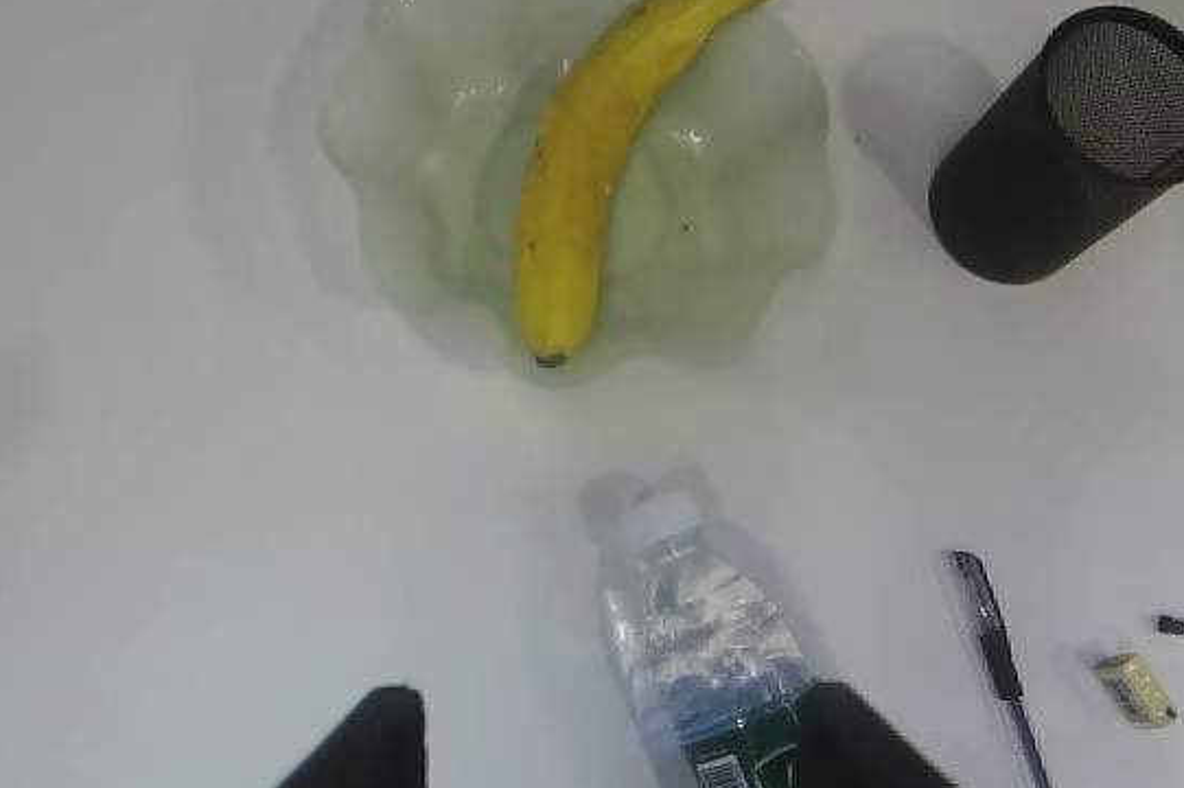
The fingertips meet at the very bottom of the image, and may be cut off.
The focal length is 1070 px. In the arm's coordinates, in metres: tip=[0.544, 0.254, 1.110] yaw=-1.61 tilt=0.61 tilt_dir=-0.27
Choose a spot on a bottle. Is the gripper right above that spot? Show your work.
Bottle: at (710, 666)
Going straight down, the gripper lands at: (468, 734)
Offset right in the image ≈ 0.091 m
Offset up in the image ≈ 0.027 m
Image right, in the arm's axes = (cos(yaw), sin(yaw)) = (cos(-1.61), sin(-1.61)) = (-0.039, -0.999)
Image up, in the arm's axes = (-sin(yaw), cos(yaw)) = (0.999, -0.039)
Move = offset right × image right + offset up × image up = 0.091 × (-0.039, -0.999) + 0.027 × (0.999, -0.039) = (0.023, -0.092) m
New position = tip + move = (0.544, 0.254) + (0.023, -0.092) = (0.567, 0.162) m
Distance to move = √(0.023² + (-0.092)²) = 0.095 m
Lined up (within 0.02 m)? 0.095 ≥ 0.02, so no
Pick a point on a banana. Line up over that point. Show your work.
Banana: at (598, 110)
Going straight down, the gripper lands at: (468, 734)
Offset right in the image ≈ 0.045 m
Offset up in the image ≈ 0.267 m
Image right, in the arm's axes = (cos(yaw), sin(yaw)) = (cos(-1.61), sin(-1.61)) = (-0.039, -0.999)
Image up, in the arm's axes = (-sin(yaw), cos(yaw)) = (0.999, -0.039)
Move = offset right × image right + offset up × image up = 0.045 × (-0.039, -0.999) + 0.267 × (0.999, -0.039) = (0.265, -0.055) m
New position = tip + move = (0.544, 0.254) + (0.265, -0.055) = (0.809, 0.199) m
Distance to move = √(0.265² + (-0.055)²) = 0.271 m
Already lined up (within 0.02 m)? 0.271 ≥ 0.02, so no
